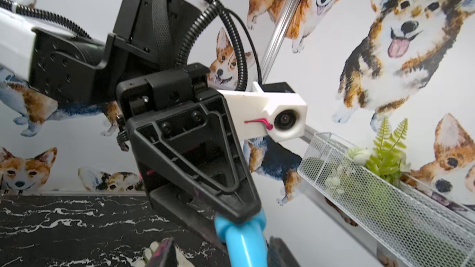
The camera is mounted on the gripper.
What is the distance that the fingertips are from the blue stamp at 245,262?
1.3 centimetres
